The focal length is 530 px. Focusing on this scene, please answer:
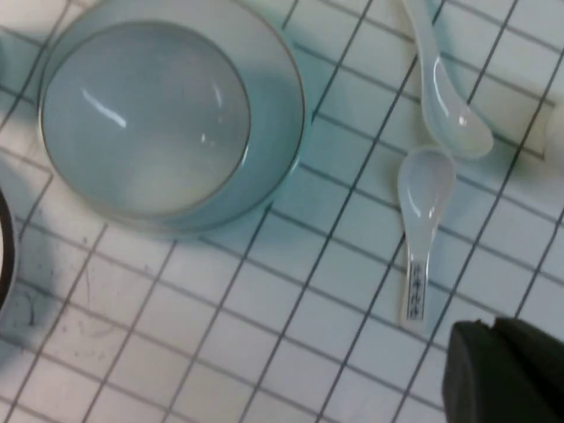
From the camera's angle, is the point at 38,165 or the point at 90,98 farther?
the point at 38,165

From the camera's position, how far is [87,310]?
1.209 feet

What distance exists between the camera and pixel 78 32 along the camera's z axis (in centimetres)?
36.5

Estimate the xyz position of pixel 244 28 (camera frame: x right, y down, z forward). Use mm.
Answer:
(-25, -125, 369)

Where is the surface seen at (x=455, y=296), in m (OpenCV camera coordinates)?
(0.122, 0.060, 0.374)

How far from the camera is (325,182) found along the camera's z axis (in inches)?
14.86

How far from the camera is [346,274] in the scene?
1.224 ft

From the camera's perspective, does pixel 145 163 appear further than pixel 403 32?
No

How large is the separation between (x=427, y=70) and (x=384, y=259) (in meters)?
0.14

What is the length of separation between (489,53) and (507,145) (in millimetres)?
68

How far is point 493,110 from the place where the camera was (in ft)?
1.26

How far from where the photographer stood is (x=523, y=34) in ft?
1.27

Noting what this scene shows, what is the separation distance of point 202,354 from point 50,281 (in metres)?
0.12

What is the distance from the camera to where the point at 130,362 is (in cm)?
36.7

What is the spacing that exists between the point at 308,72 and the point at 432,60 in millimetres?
89

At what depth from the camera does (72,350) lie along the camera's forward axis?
366mm

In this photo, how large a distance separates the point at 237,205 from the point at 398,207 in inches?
4.50

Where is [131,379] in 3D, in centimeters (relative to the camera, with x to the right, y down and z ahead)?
(-10.3, 11.5, 36.6)

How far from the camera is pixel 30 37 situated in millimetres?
381

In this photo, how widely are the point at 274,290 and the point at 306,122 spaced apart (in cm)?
11.8
